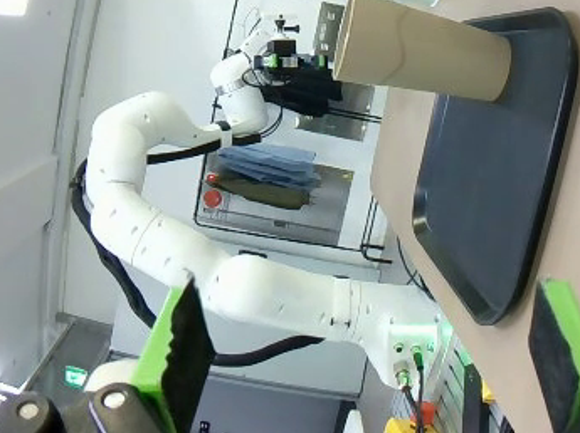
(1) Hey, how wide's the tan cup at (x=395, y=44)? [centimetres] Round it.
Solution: 7 cm
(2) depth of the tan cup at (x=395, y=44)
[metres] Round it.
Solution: 0.53 m.
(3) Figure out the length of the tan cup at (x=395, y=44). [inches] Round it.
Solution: It comes to about 6 in.
